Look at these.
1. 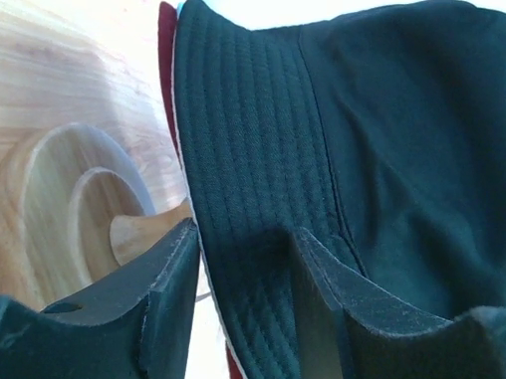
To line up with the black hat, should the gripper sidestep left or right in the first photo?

right

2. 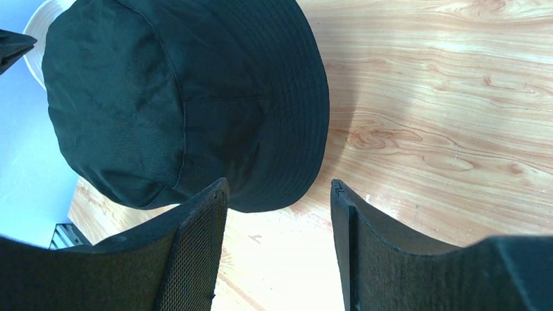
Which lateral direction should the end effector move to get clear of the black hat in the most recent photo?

right

